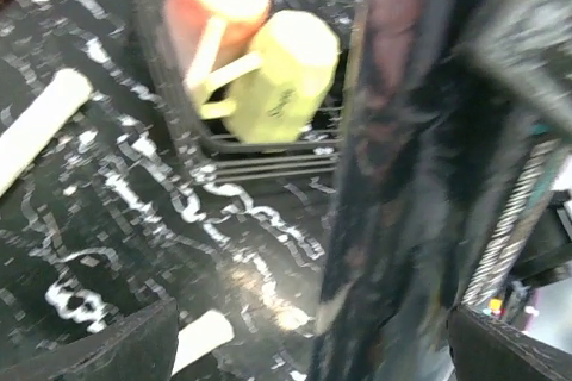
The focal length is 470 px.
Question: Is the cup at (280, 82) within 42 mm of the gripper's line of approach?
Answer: Nope

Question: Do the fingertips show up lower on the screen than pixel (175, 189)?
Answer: Yep

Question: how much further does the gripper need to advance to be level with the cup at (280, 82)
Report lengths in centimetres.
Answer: 28.1

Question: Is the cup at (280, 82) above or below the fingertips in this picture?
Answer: Above

